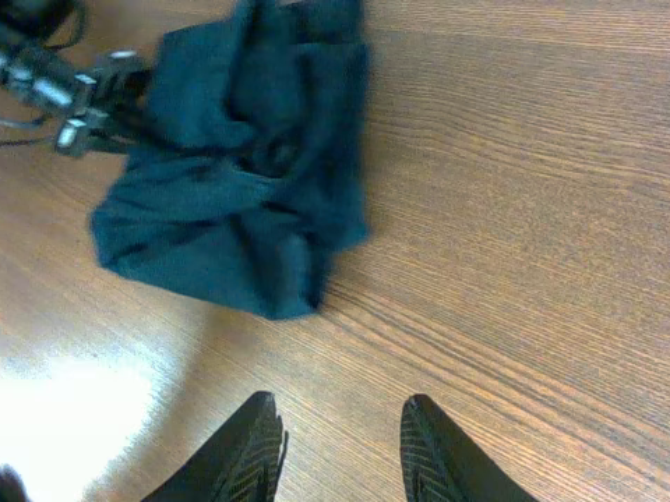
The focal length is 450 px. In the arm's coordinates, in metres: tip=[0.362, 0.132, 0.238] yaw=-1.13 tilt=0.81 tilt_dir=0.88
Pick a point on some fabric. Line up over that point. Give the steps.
Fabric: at (225, 218)
Going straight down, the gripper lands at: (485, 394)
Offset right in the picture ≈ -0.217 m
Offset up in the picture ≈ 0.156 m
Picture right, in the arm's axes = (cos(yaw), sin(yaw)) = (cos(-1.13), sin(-1.13)) = (0.427, -0.904)
Picture up, in the arm's axes = (-sin(yaw), cos(yaw)) = (0.904, 0.427)
Move = offset right × picture right + offset up × picture up = -0.217 × (0.427, -0.904) + 0.156 × (0.904, 0.427) = (0.048, 0.263) m
Target = tip + move = (0.362, 0.132) + (0.048, 0.263) = (0.410, 0.395) m
Distance to move = √(0.048² + 0.263²) = 0.267 m
Lined up to begin with (within 0.02 m)? 0.267 ≥ 0.02, so no
